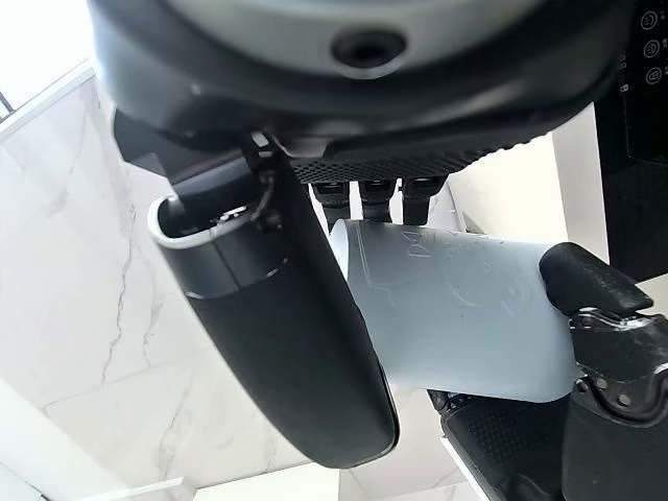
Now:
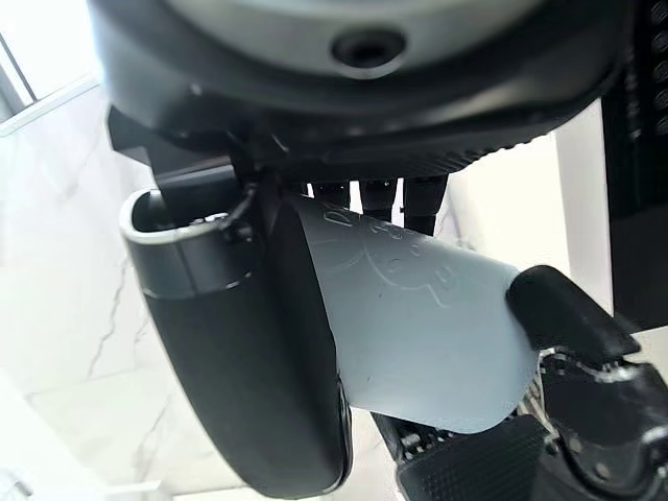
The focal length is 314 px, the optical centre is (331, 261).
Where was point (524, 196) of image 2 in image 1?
[517, 161]
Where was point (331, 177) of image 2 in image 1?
on the gripper
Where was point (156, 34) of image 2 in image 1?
on the gripper
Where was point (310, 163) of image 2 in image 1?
on the gripper
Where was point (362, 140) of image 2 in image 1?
on the gripper
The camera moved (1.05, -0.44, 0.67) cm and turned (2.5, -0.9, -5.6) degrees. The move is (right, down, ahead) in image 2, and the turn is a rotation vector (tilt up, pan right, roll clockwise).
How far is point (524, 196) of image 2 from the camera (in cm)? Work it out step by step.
Same point in image 1: (517, 161)
Lens distortion: small
Without the rotation = (517, 161) rotated by (-2.5, 0.9, 5.6) degrees = (530, 194)
Disparity in x = 530 - 524 = 6 px, too small to triangulate
Depth ≈ 37.2 cm
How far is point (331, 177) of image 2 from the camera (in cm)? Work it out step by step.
Same point in image 1: it moves with the camera, so can't triangulate
Depth ≈ 7.7 cm
